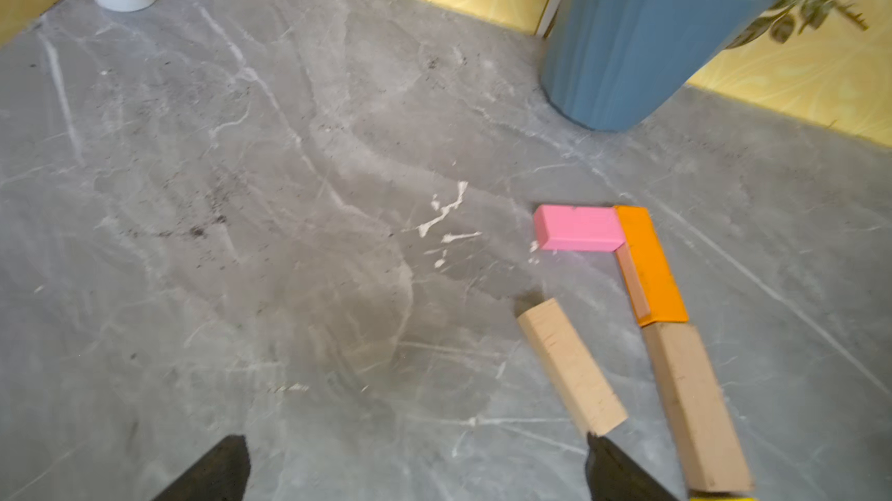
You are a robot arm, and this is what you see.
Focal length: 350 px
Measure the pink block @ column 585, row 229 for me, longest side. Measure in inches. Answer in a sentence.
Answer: It's 2.6 inches long.
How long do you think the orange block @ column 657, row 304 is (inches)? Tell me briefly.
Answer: Somewhere around 3.3 inches.
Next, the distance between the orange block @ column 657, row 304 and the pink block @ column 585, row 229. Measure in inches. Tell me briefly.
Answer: Close to 2.6 inches.
